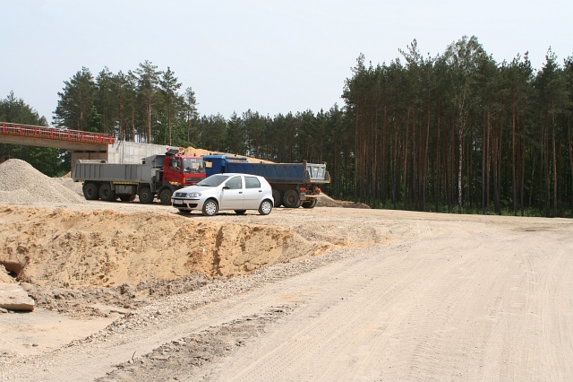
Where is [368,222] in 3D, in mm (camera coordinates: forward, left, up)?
(19750, -2940, -1141)

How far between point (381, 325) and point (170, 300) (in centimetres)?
424

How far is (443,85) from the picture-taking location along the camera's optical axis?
4403 centimetres

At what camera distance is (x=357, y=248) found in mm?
13461

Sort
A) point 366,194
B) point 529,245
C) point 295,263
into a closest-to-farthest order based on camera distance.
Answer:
point 295,263
point 529,245
point 366,194

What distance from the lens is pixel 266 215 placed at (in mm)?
21984

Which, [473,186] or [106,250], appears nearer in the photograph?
[106,250]

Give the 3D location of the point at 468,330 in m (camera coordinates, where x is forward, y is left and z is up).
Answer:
(6.77, -2.24, -1.71)

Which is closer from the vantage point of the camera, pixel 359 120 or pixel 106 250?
pixel 106 250

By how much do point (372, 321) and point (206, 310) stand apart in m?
2.61

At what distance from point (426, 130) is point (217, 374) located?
45.2m

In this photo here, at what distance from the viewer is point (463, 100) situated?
42.2 metres

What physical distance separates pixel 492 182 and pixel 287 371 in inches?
2057

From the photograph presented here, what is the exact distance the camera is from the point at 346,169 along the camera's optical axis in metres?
76.4

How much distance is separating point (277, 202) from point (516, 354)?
24380 millimetres

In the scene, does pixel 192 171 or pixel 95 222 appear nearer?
pixel 95 222

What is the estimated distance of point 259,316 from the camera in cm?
754

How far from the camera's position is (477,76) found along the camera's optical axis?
41469mm

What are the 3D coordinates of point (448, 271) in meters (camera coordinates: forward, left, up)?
(10.55, -3.11, -1.54)

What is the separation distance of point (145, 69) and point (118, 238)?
56890 mm

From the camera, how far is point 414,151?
45.5 meters

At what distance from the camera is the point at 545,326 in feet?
22.9

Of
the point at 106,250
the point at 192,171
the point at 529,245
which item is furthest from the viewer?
the point at 192,171
